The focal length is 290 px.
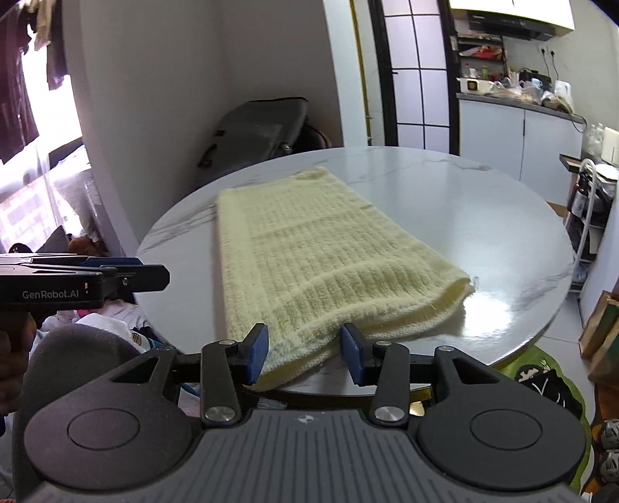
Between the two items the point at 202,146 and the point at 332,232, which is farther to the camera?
the point at 202,146

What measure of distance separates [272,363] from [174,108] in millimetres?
1018

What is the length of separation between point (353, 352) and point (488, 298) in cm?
13.1

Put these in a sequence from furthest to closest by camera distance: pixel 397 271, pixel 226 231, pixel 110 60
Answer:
pixel 110 60, pixel 226 231, pixel 397 271

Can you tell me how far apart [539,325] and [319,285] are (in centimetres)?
15.9

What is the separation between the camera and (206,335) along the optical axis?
189 mm

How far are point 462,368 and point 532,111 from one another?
6.954 ft

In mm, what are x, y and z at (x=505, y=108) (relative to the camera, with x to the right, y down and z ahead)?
(1318, -1019, 1358)

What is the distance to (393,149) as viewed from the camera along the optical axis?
54.2 centimetres

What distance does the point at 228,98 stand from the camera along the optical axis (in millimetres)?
1014

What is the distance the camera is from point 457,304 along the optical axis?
0.172 meters

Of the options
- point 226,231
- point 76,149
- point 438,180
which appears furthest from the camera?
point 76,149

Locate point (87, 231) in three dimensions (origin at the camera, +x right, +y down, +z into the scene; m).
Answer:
(-1.477, -0.210, 1.511)

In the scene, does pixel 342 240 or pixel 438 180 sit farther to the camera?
pixel 438 180

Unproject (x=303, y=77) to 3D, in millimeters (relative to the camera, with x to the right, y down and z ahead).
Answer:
(-12, -654, 867)

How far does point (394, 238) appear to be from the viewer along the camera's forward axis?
243 mm

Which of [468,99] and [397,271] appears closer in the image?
[397,271]

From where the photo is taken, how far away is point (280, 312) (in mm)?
175

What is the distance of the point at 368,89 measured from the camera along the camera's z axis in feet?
7.283

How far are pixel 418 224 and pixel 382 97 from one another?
247.6cm

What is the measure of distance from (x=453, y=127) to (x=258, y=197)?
238.5 cm

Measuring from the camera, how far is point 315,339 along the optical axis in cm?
15.5

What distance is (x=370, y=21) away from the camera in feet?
5.945
